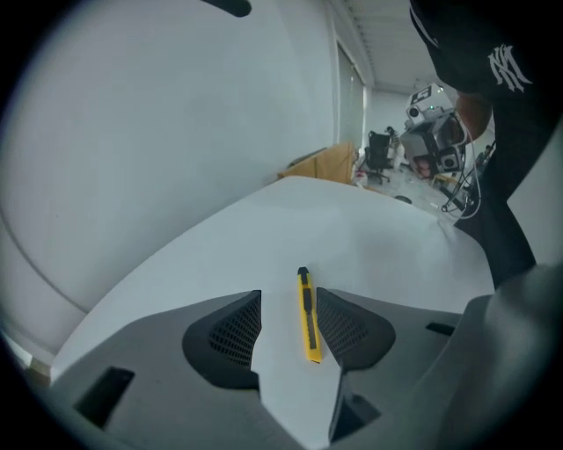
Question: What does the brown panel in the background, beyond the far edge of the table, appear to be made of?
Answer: It appears to be made of wood or a wood-like material.

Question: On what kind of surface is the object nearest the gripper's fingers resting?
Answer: A plain white tabletop

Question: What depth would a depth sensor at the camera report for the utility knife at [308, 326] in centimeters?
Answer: Approx. 12.1 cm

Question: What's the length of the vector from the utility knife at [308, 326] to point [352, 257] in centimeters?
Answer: Approx. 11.7 cm

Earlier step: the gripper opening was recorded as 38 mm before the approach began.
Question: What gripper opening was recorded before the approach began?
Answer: 38 mm

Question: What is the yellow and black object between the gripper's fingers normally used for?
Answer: Cutting materials such as cardboard

